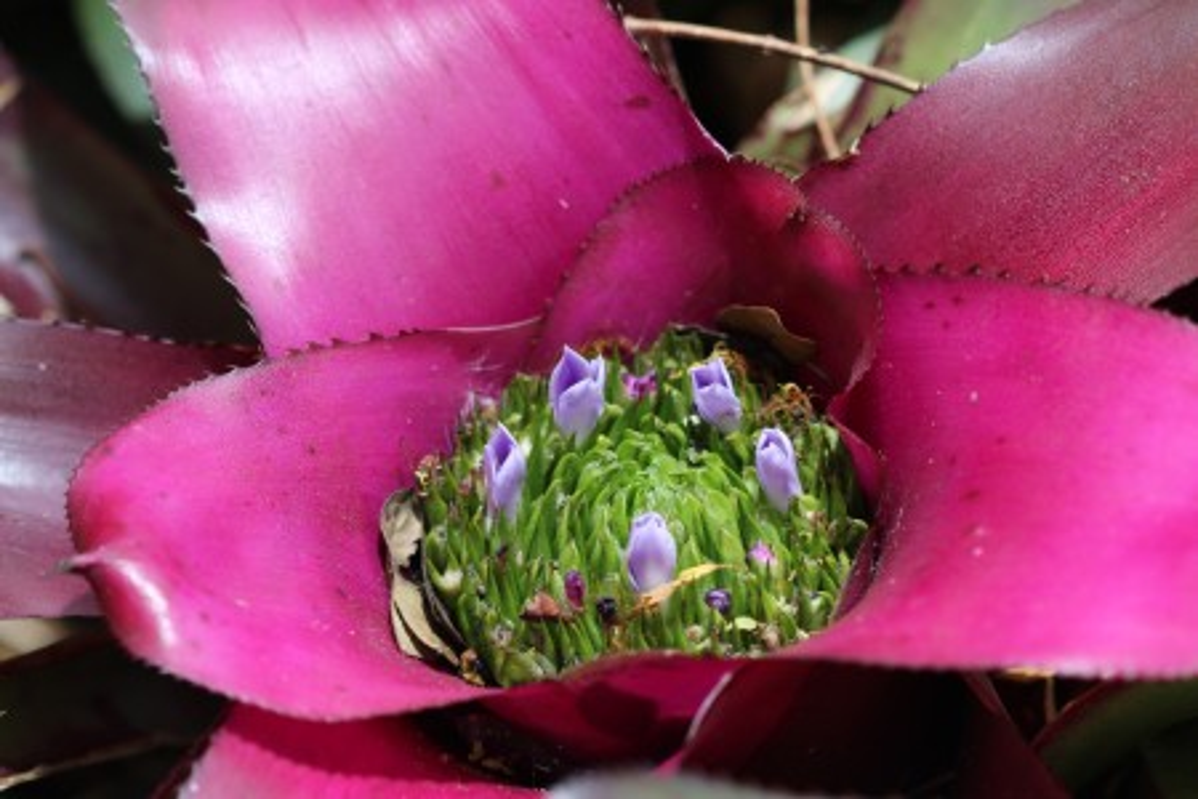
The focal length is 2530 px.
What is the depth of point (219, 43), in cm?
34.7
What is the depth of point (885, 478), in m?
0.317
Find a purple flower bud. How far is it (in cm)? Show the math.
Location: (504, 472)
Edges: (501, 424), (509, 518)
Apparent span = sqrt((509 - 501)^2 + (518 - 424)^2) = 94 px
True span: about 1.2 cm
Depth = focal length * true span / apparent span = 2530 * 1.2 / 94 = 32.3 cm
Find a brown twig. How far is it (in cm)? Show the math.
Location: (768, 49)
Edges: (626, 17), (922, 83)
Apparent span = sqrt((922 - 626)^2 + (83 - 17)^2) = 303 px
True span: about 4.7 cm
Depth = focal length * true span / apparent span = 2530 * 4.7 / 303 = 39.2 cm
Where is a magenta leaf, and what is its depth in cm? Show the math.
Location: (278, 520)
Edges: (150, 659), (507, 328)
Apparent span = sqrt((507 - 150)^2 + (659 - 328)^2) = 487 px
True span: about 5.9 cm
Depth = focal length * true span / apparent span = 2530 * 5.9 / 487 = 30.7 cm
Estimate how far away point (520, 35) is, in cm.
34.9
